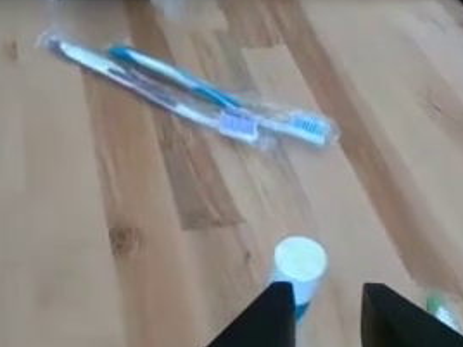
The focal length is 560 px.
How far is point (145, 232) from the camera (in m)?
0.338
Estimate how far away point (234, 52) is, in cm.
47.3
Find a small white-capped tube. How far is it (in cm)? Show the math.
Pixel: (298, 263)
Opposite edges: (271, 262), (318, 284)
Span in the image = √((318 − 271)² + (284 − 262)²) = 52 px
Real span ≈ 2.1 cm
Distance = focal length × real span / span in the image = 560 × 2.1 / 52 = 22.6 cm
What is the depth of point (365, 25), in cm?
53.9
